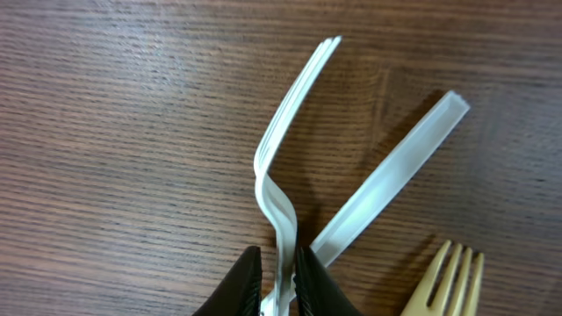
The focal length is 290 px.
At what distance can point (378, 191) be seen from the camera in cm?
9.9

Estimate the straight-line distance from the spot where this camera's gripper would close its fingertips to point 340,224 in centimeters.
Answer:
2.5

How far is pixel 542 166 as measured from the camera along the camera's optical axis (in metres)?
0.10

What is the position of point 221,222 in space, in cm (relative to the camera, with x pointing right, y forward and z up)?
(-2.3, 10.8, -2.4)

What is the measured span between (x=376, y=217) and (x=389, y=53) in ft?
0.19

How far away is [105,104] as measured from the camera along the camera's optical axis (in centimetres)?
10.1

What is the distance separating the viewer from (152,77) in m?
0.10

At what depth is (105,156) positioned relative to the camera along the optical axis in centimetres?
10.5

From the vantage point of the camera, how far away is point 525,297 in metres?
0.11

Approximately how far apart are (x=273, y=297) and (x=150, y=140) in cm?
7.4

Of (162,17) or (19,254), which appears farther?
(19,254)

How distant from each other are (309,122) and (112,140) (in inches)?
2.82

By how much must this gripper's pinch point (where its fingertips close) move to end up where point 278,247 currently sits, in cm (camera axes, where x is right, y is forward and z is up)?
(0.0, 0.9, 0.2)

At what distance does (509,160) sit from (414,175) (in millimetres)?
33

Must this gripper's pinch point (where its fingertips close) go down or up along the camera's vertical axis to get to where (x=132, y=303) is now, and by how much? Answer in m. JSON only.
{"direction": "down", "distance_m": 0.027}

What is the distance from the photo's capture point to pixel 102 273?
0.12 m

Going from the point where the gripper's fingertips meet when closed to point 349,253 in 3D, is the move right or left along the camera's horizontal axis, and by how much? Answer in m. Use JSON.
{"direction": "right", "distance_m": 0.027}

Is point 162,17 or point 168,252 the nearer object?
point 162,17

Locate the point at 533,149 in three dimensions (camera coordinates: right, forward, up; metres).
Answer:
(0.086, 0.096, 0.003)

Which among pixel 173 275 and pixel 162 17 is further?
pixel 173 275

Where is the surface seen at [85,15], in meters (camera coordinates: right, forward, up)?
(-0.065, 0.094, 0.048)

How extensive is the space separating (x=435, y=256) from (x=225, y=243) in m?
0.08

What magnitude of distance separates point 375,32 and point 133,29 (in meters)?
0.08

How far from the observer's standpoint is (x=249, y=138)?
0.10m

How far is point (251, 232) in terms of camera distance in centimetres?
10.9
